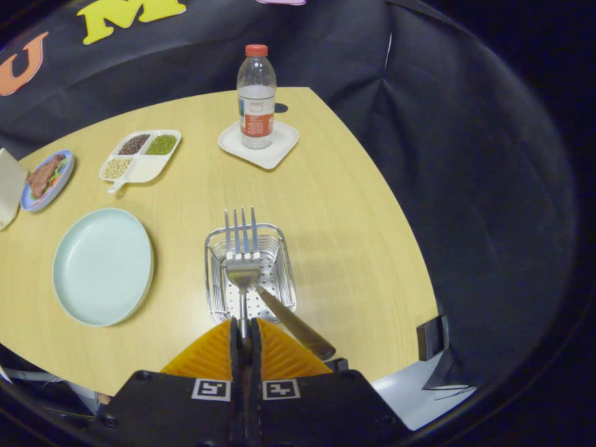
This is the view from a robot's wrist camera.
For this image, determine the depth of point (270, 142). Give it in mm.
about 404 millimeters

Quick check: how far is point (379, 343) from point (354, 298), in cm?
about 9.4 centimeters

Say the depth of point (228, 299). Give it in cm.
about 25.4 centimeters

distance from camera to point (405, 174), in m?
about 0.826 meters

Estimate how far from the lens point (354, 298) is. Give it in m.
about 0.294 meters

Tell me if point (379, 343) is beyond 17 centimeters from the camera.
yes

